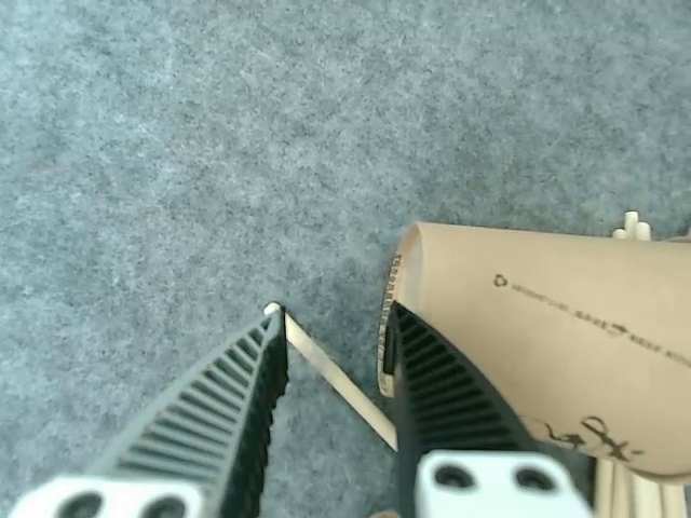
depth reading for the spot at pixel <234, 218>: 0.161 meters
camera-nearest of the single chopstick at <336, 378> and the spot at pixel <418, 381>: the spot at pixel <418, 381>
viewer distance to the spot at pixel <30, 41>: 0.153 meters
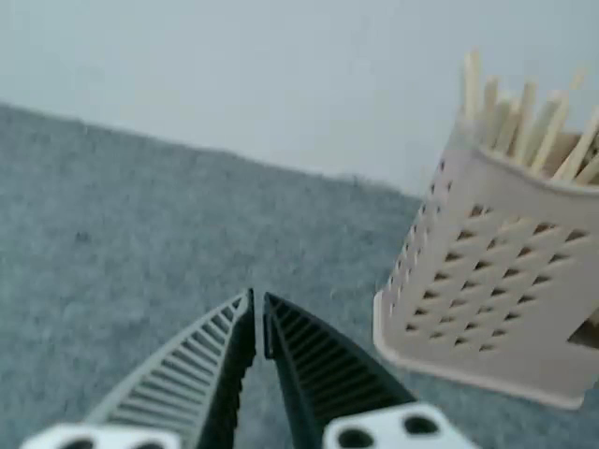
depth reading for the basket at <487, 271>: 0.229 meters
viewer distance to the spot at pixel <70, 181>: 0.359 meters
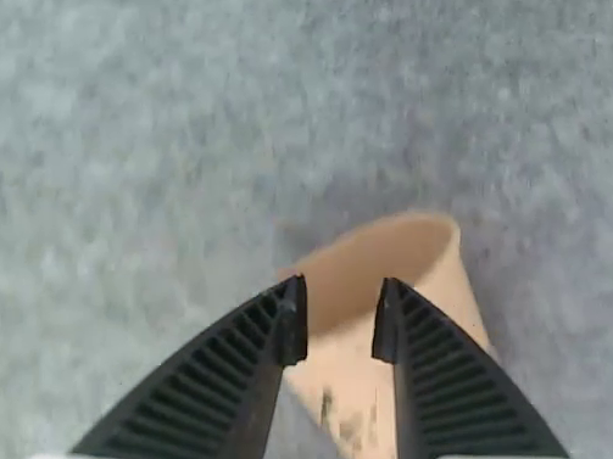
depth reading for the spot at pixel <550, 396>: 0.213 meters
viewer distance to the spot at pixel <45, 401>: 0.228 meters
